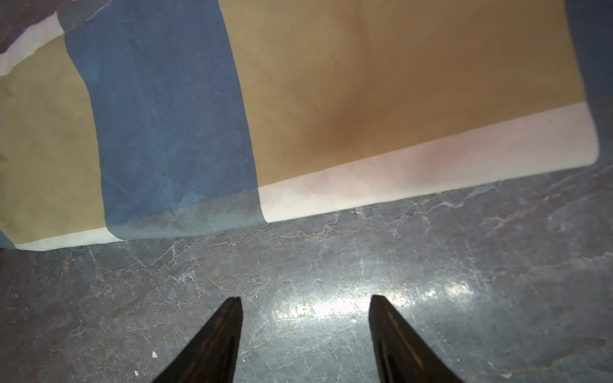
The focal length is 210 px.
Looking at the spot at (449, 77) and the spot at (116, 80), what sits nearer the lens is the spot at (449, 77).
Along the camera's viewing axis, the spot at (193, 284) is 0.23 metres out.
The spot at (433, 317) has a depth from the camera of 0.16 metres.
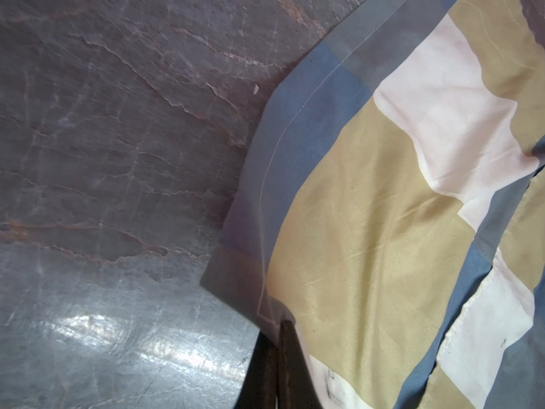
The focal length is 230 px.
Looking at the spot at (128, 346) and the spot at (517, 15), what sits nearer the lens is the spot at (128, 346).
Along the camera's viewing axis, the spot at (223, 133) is 0.15 metres out.
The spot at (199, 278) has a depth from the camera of 0.15 metres.
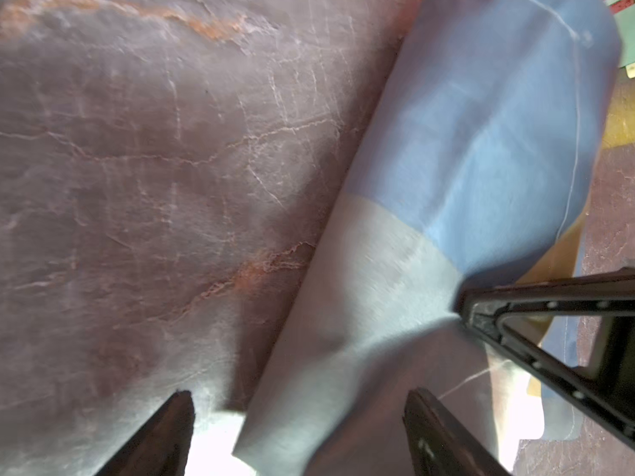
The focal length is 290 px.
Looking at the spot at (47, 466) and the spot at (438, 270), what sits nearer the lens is the spot at (47, 466).
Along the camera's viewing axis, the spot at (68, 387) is 0.09 metres out.
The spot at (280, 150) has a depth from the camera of 0.14 metres.
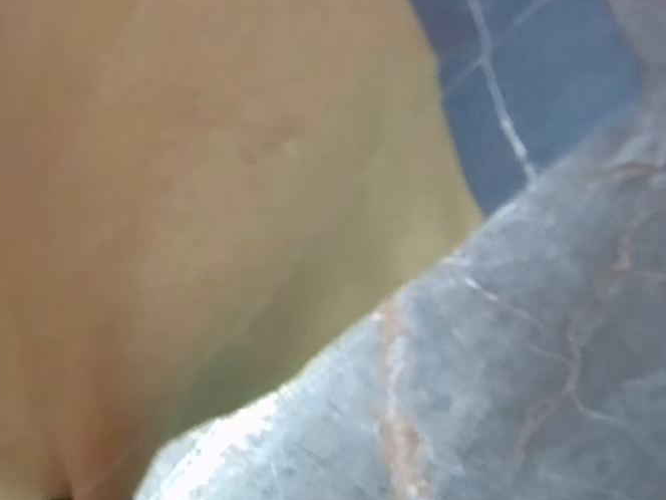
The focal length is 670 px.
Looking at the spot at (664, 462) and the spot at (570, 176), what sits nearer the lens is the spot at (570, 176).
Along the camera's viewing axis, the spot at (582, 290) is 0.15 metres out.
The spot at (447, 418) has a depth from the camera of 0.15 metres.
